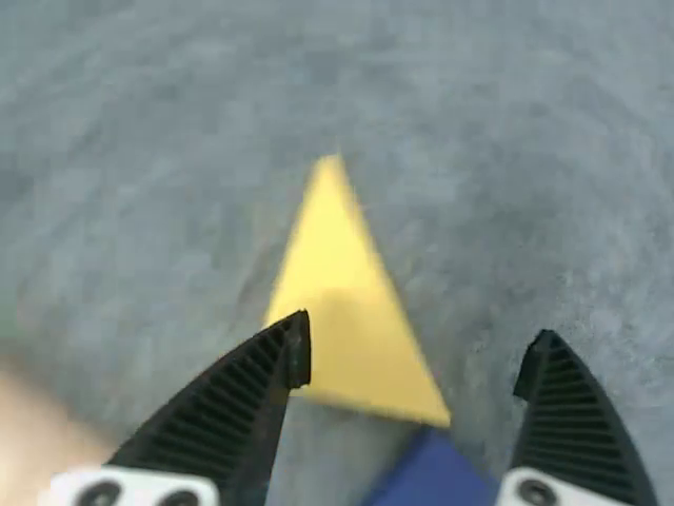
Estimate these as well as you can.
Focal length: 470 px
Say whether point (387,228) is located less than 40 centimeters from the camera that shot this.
yes
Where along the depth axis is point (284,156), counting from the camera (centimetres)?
approx. 14.7 centimeters
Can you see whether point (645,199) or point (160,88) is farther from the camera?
point (645,199)
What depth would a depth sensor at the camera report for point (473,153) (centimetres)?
approx. 16.4 centimeters
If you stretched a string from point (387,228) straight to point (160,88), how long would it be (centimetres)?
approx. 8.0 centimeters
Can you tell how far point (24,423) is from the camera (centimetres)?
approx. 12.9 centimeters
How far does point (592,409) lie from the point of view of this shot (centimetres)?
approx. 9.3 centimeters
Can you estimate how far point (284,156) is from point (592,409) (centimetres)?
approx. 10.5 centimeters
